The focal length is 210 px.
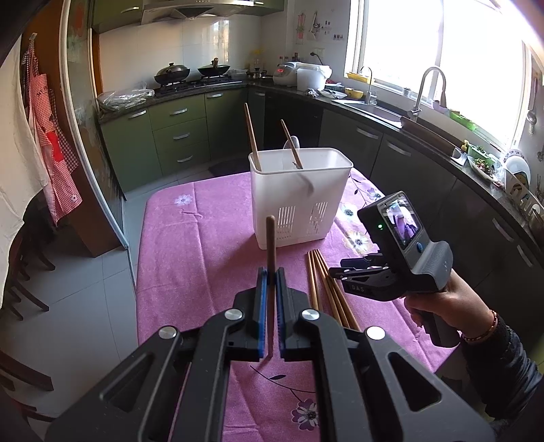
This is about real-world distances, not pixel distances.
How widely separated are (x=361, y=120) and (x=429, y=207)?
21.06 inches

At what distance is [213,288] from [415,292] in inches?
10.99

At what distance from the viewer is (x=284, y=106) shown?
1.323 metres

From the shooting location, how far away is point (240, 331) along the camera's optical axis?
0.072 m

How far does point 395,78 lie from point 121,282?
93.55 inches

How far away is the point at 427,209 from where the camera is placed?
2.493 ft

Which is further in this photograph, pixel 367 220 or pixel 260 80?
pixel 260 80

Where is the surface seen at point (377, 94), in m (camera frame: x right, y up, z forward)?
(0.798, 0.950, 1.180)

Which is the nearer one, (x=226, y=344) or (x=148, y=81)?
(x=226, y=344)

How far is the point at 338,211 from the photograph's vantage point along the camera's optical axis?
44.9 centimetres

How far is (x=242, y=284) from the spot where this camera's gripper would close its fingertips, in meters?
0.199

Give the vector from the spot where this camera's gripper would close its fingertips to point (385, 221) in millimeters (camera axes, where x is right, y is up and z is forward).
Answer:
(119, 36, 61)

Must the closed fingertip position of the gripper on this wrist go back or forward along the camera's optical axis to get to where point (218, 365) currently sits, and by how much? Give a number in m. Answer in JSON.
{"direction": "back", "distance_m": 0.081}

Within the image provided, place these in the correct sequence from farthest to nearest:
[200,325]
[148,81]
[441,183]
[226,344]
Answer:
[148,81]
[441,183]
[200,325]
[226,344]

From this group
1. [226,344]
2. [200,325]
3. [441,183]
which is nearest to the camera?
[226,344]

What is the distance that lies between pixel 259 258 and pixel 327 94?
4.064ft

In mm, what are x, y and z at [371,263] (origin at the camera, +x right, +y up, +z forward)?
(154, -62, 286)

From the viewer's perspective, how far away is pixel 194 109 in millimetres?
1457

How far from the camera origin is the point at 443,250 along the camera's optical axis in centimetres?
18.7

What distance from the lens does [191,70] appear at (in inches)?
61.98

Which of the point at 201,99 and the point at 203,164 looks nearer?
the point at 201,99

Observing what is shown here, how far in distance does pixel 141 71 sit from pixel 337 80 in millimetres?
1778

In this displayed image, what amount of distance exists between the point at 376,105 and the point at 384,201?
140.7 centimetres

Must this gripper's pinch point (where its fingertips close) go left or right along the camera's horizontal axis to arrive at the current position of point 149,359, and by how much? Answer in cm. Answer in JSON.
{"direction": "left", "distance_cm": 3.9}

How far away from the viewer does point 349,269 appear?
28.3cm

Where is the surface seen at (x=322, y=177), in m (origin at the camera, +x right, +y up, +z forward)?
(0.073, 0.062, 0.277)

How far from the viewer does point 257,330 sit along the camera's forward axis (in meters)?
0.072
